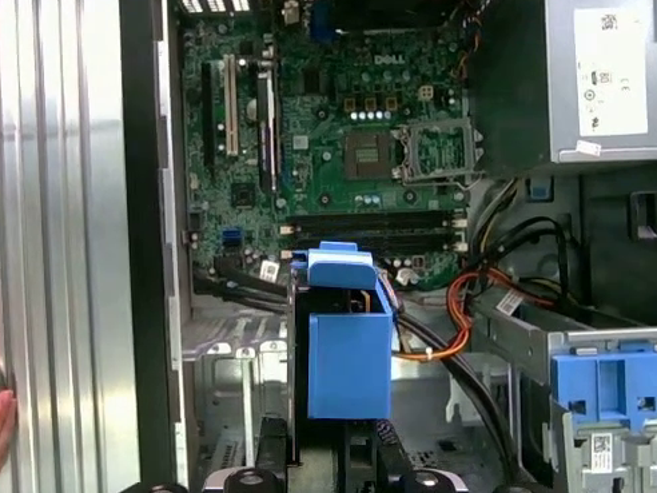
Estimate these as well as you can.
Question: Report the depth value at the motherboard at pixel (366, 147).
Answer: The camera is separated from the motherboard at pixel (366, 147) by 46.4 cm.

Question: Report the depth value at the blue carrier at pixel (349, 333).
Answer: The camera is separated from the blue carrier at pixel (349, 333) by 12.8 cm.

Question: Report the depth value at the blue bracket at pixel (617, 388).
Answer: The camera is separated from the blue bracket at pixel (617, 388) by 33.4 cm.

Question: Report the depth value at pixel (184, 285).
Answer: The camera is separated from pixel (184, 285) by 43.2 cm.

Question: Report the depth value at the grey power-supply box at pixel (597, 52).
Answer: The camera is separated from the grey power-supply box at pixel (597, 52) by 33.1 cm.

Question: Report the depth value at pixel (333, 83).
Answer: The camera is separated from pixel (333, 83) by 46.1 cm.

